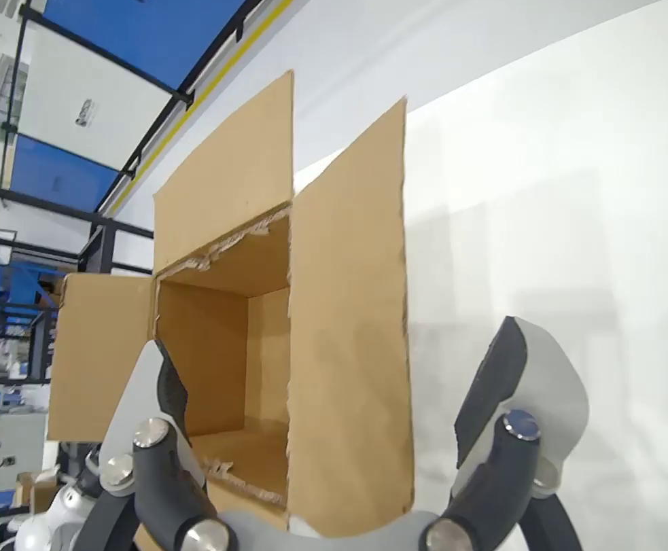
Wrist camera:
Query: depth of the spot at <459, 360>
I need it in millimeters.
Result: Roughly 313 millimeters.
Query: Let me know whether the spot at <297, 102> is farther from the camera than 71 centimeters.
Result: yes
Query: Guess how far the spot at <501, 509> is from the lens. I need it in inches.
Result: Roughly 2.4 inches from the viewpoint.
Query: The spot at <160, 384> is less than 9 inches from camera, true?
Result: yes
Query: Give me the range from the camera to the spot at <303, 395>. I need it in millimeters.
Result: The depth is 200 millimeters.
